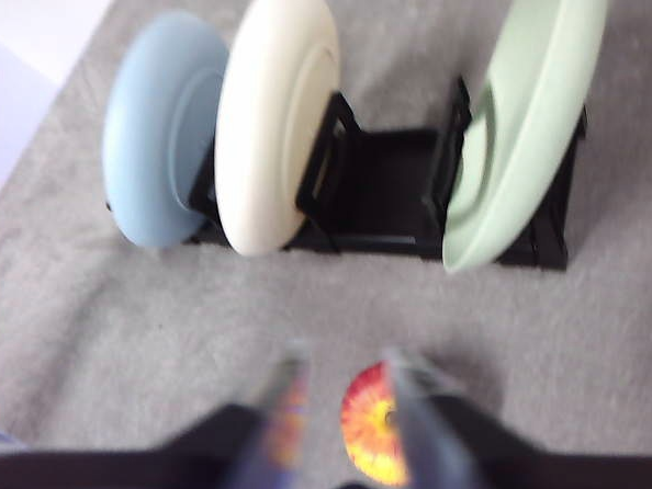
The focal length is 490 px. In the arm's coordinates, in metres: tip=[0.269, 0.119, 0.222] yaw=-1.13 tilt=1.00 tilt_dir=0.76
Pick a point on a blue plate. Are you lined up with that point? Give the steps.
Blue plate: at (164, 103)
Going straight down, the gripper lands at: (497, 474)
Offset right in the image ≈ -0.168 m
Offset up in the image ≈ 0.235 m
Image right, in the arm's axes = (cos(yaw), sin(yaw)) = (cos(-1.13), sin(-1.13)) = (0.427, -0.904)
Image up, in the arm's axes = (-sin(yaw), cos(yaw)) = (0.904, 0.427)
Move = offset right × image right + offset up × image up = -0.168 × (0.427, -0.904) + 0.235 × (0.904, 0.427) = (0.141, 0.252) m
Goal = tip + move = (0.269, 0.119) + (0.141, 0.252) = (0.410, 0.371) m
Distance to move = √(0.141² + 0.252²) = 0.289 m
Lined up (within 0.02 m)? 0.289 ≥ 0.02, so no
